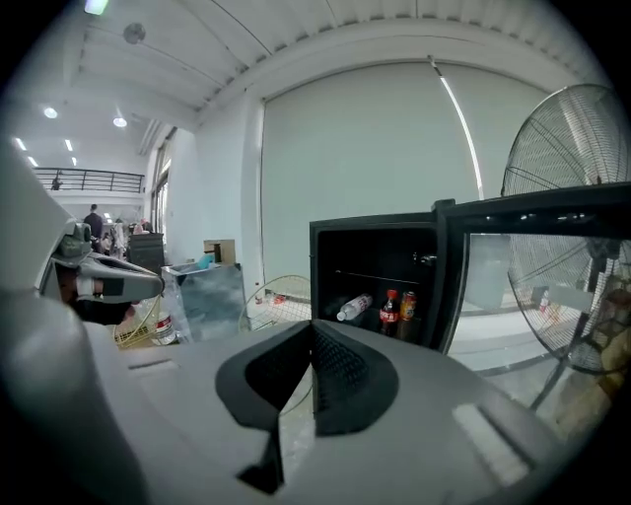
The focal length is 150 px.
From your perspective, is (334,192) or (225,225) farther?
(225,225)

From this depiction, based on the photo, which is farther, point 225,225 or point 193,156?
point 193,156

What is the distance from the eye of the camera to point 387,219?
352 mm

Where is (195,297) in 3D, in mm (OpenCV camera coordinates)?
(-774, 349, 842)

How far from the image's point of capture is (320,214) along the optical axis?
3.829 ft

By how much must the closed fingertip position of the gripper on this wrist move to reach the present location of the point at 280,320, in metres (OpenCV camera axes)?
(-0.227, 0.527, 0.987)

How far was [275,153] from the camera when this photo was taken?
4.289 feet

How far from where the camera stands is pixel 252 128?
4.176ft

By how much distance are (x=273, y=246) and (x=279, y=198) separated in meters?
0.441

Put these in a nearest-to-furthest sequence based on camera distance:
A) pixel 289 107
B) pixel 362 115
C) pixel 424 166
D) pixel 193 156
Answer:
pixel 424 166 → pixel 362 115 → pixel 289 107 → pixel 193 156

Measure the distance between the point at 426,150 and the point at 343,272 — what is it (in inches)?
41.45

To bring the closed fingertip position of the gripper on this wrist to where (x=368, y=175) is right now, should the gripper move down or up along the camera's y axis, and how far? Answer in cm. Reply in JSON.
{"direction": "up", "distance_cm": 56.4}

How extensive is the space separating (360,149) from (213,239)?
1625 mm

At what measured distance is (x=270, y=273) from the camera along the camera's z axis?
1.427 m

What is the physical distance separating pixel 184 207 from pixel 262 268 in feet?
5.312

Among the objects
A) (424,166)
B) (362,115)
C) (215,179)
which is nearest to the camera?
(424,166)

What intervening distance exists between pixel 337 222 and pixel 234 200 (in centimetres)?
118.3

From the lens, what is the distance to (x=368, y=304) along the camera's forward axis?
0.626 metres

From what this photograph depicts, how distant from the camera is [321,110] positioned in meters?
1.075

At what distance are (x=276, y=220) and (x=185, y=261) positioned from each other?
170.2 centimetres

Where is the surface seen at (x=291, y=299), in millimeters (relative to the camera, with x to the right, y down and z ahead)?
(-180, 505, 1365)

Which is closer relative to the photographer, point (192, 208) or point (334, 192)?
point (334, 192)

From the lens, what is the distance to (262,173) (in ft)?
4.547

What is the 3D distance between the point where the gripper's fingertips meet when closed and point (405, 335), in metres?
0.546

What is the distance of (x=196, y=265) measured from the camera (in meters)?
1.227

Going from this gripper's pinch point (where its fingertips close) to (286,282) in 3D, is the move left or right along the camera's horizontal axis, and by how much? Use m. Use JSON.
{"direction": "left", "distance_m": 0.215}

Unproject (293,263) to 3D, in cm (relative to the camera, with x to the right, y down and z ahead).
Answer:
(-15.1, 15.8, 131.1)
